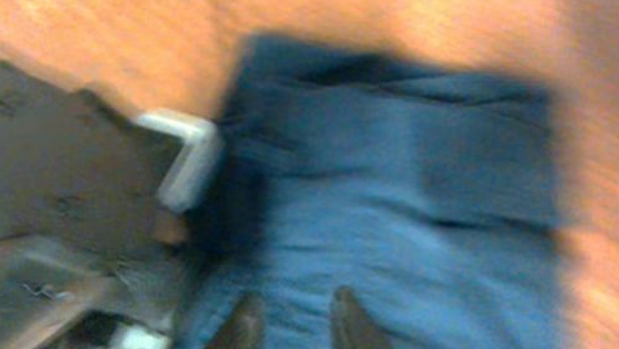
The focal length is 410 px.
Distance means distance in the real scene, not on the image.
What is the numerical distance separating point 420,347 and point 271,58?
0.220 metres

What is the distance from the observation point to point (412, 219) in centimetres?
27.2

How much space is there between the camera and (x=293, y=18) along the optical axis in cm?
29.2

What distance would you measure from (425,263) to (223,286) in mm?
139

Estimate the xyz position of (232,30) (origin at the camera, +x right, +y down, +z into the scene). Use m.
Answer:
(-0.057, -0.105, 0.297)

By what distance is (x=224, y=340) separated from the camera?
0.225 ft

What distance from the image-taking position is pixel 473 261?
0.266 m

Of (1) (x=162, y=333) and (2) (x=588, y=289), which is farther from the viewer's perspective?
(2) (x=588, y=289)

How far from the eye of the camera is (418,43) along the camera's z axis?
28.0 cm

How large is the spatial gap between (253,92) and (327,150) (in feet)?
0.223

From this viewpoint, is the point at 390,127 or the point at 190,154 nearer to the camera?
the point at 190,154

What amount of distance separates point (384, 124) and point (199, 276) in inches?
6.55

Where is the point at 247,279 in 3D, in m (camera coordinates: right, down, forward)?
(-0.043, 0.072, 0.283)

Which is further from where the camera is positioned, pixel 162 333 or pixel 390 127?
pixel 390 127

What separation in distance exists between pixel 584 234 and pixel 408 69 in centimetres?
15.2

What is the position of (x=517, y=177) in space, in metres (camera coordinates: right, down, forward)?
(0.133, 0.002, 0.266)

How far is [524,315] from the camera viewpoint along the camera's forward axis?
0.260 m

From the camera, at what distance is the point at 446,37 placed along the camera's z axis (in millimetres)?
278

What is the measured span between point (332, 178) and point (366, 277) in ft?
0.229

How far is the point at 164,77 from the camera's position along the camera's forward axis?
301 millimetres

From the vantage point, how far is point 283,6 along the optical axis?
29.4 centimetres
